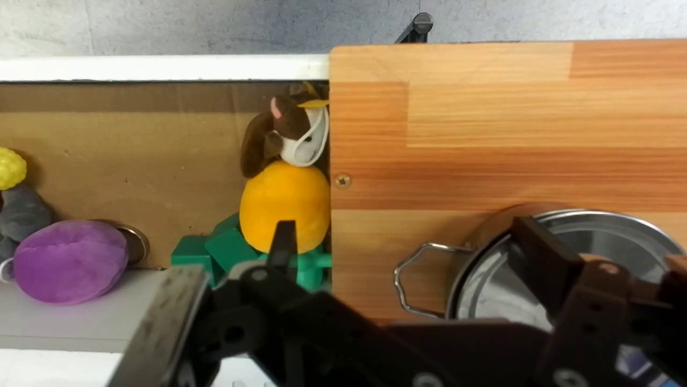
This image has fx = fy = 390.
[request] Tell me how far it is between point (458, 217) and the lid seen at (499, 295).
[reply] 1.6 inches
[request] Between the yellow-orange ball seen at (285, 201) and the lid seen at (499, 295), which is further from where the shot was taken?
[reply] The yellow-orange ball
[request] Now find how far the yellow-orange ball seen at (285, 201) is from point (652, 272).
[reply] 7.3 inches
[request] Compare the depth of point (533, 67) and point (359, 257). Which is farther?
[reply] Point (359, 257)
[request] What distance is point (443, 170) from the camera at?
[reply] 7.5 inches
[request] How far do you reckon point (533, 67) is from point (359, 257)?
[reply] 4.8 inches
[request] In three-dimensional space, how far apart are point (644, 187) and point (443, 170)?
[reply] 3.7 inches
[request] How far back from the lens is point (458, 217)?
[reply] 7.8 inches
